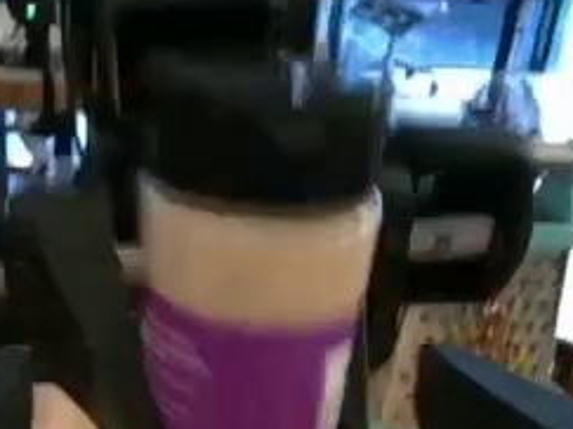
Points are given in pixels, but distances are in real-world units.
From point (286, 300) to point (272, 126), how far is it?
1.25 inches

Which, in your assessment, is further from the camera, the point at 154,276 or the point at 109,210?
the point at 109,210

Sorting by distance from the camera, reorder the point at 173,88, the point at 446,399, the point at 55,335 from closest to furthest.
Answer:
the point at 446,399, the point at 173,88, the point at 55,335

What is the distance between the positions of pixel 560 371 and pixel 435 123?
0.45 metres

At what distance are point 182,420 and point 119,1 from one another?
0.11m

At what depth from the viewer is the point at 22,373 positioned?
0.10 meters

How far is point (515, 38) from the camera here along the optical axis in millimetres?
4341

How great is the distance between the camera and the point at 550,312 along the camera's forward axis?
0.58m

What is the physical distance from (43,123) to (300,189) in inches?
59.12

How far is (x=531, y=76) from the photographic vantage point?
4585mm

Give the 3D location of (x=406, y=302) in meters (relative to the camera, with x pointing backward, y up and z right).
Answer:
(-0.244, -0.027, 0.036)

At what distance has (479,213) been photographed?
236mm

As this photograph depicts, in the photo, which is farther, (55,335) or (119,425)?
(55,335)

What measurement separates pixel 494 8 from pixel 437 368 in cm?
439.9

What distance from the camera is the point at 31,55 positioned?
1611 millimetres

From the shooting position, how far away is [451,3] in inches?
165.05

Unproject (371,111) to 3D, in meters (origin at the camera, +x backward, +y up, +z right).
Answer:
(-0.136, 0.017, 0.014)

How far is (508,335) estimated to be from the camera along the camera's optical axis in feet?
1.93

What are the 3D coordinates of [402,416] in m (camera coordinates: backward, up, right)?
(-0.610, -0.157, 0.088)

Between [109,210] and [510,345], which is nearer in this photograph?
[109,210]

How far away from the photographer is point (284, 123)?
129mm

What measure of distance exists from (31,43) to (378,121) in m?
1.65

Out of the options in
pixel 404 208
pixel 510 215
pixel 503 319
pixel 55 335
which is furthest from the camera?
pixel 503 319
